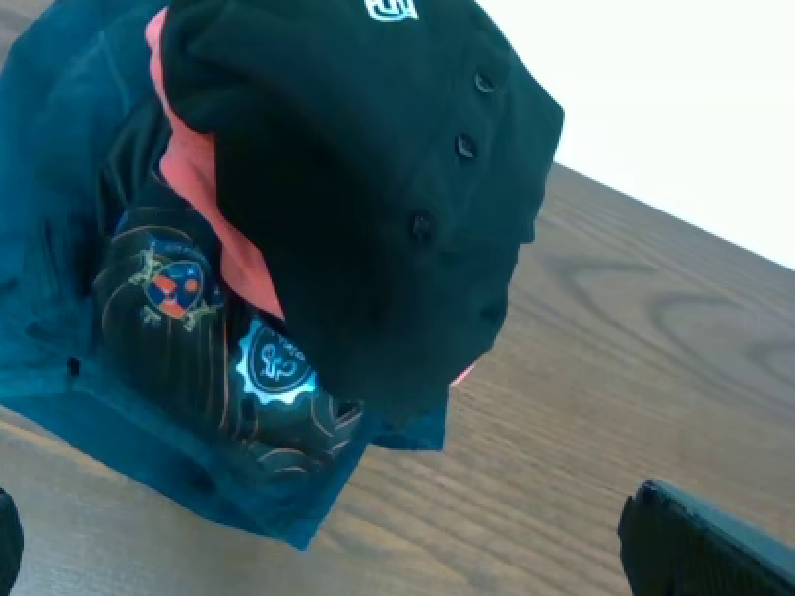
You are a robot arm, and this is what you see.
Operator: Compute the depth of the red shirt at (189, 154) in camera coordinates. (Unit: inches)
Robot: 11.9
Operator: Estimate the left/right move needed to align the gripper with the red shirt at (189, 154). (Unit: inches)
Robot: left: 2.5
